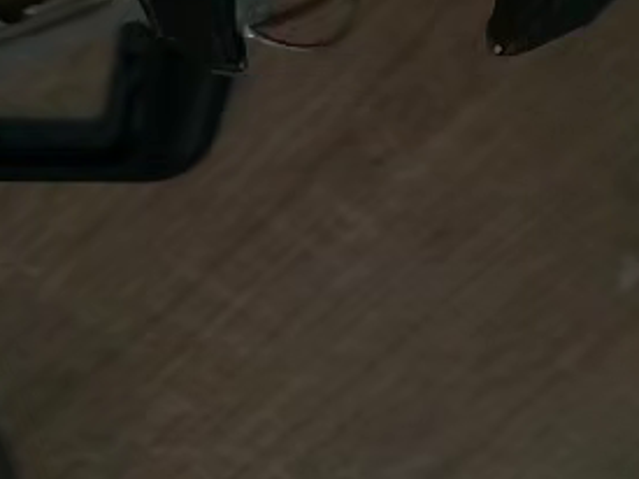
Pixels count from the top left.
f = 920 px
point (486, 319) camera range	21.2 centimeters.
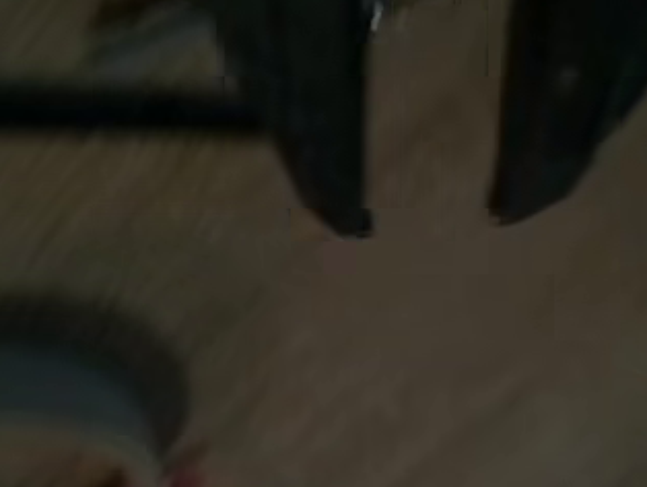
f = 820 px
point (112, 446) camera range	17.4 centimeters.
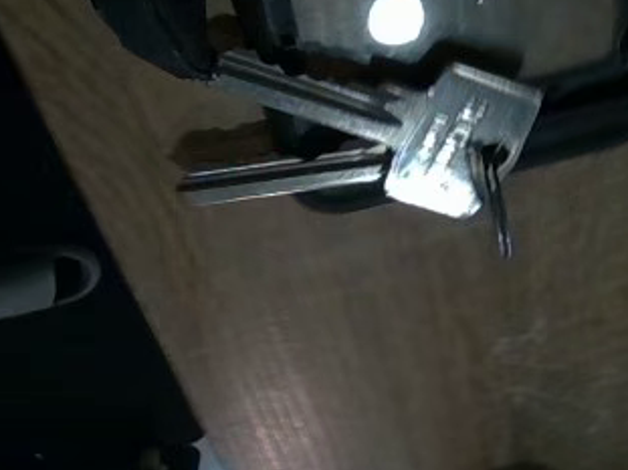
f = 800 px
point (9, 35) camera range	11.7 centimeters.
